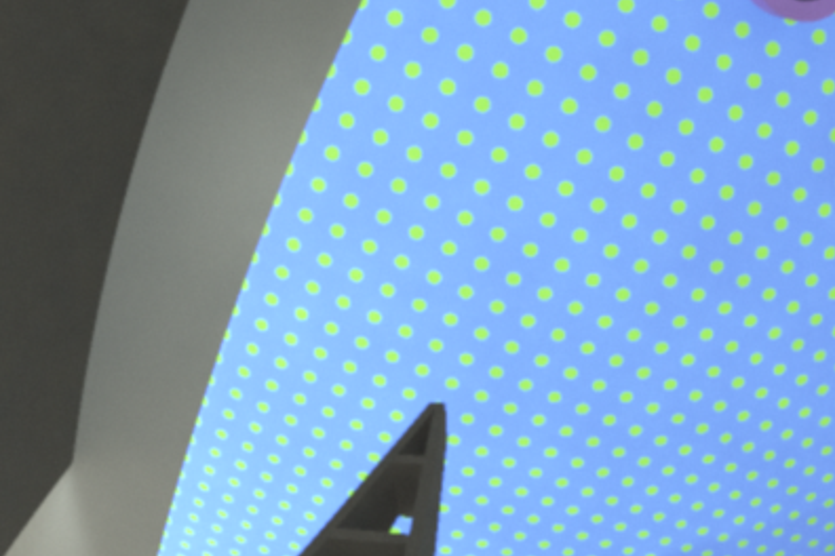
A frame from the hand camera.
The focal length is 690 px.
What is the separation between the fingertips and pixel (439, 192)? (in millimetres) 180 millimetres
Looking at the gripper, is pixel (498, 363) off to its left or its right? Left
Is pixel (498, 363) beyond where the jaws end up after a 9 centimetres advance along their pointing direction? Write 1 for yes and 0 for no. 1
